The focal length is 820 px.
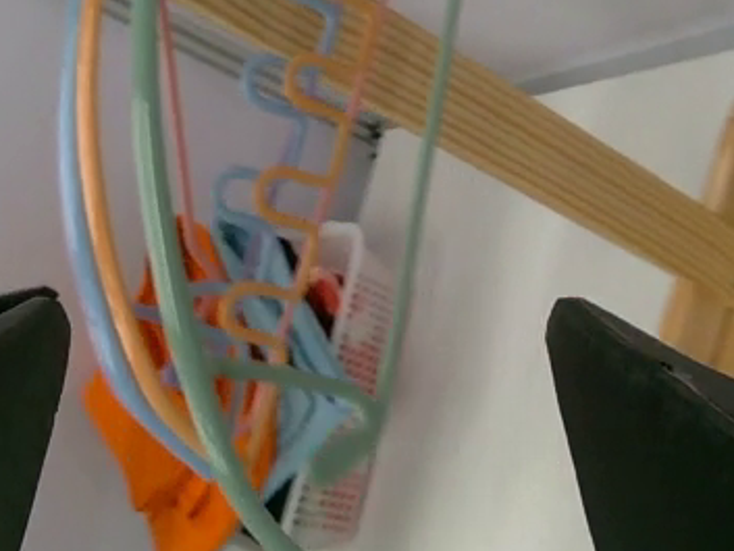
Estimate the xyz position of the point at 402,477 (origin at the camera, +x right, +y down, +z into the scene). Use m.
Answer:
(0.033, 0.194, 0.813)

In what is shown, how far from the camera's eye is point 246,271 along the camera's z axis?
817mm

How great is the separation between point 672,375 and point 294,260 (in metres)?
0.74

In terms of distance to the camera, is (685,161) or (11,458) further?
(685,161)

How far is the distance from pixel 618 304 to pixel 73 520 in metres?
0.65

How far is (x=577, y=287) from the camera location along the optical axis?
70.9 centimetres

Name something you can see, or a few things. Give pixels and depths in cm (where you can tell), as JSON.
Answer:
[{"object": "trousers", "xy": [150, 497], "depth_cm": 81.2}, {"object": "hanger", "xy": [173, 333]}]

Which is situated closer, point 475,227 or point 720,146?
point 720,146

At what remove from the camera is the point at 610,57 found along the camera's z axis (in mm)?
768

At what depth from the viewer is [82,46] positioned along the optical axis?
267mm

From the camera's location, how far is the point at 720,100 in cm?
64.8

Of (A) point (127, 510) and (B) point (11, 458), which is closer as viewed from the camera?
(B) point (11, 458)

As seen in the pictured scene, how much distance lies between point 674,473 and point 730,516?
0.01m

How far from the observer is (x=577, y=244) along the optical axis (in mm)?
725

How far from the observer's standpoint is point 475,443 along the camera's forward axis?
29.38 inches

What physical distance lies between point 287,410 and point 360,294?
14.0 centimetres

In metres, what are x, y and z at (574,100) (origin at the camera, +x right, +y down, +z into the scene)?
(0.201, -0.170, 0.788)

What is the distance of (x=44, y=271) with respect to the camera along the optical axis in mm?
906
